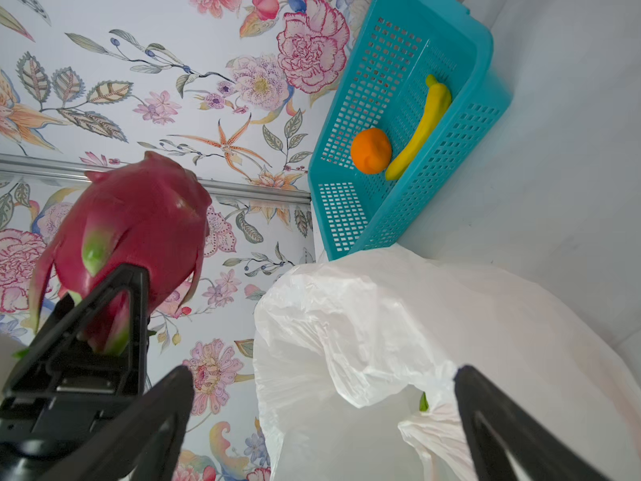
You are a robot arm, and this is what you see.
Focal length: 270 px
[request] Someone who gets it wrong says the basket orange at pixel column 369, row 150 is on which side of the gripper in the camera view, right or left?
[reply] left
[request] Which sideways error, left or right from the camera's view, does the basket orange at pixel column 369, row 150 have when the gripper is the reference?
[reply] right
